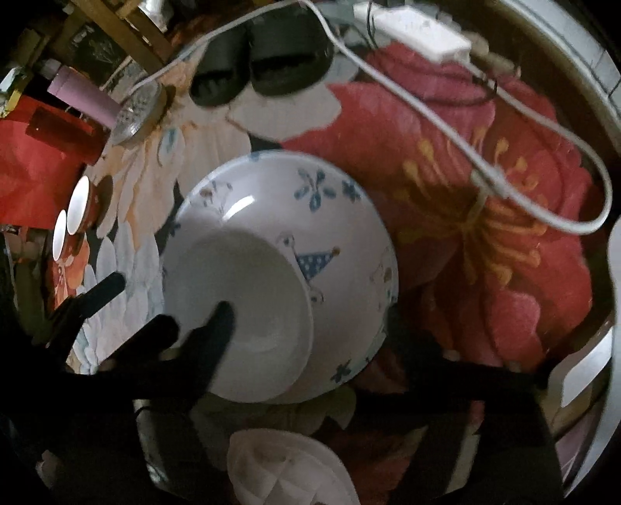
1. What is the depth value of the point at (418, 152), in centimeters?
20.1
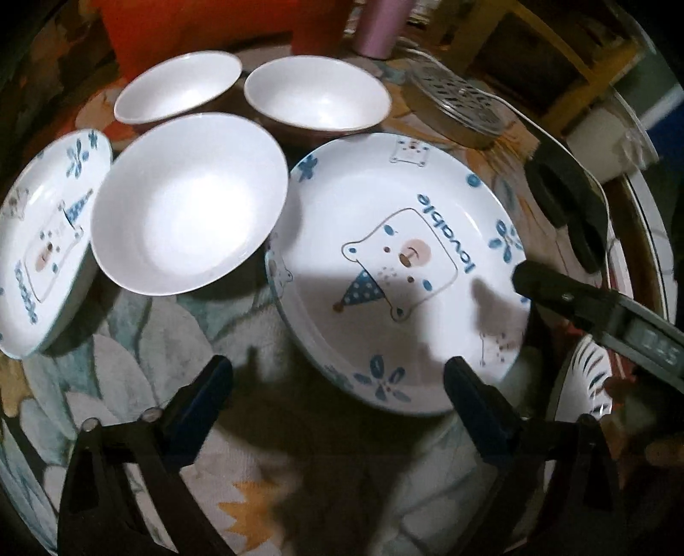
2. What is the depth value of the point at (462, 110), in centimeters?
21.2
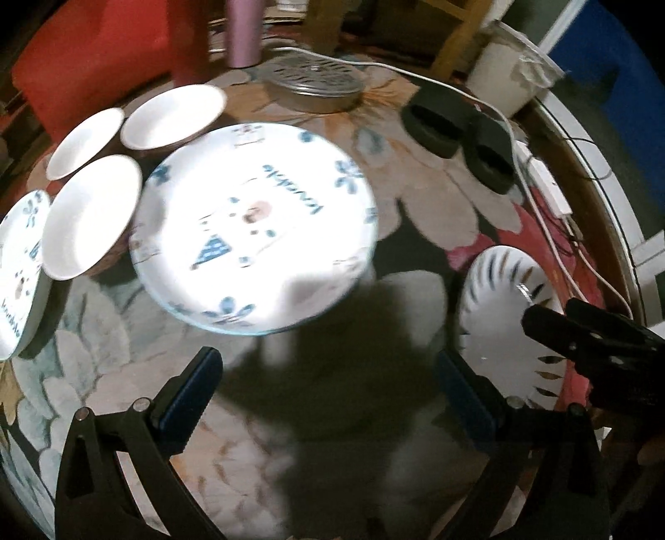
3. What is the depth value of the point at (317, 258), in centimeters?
19.8
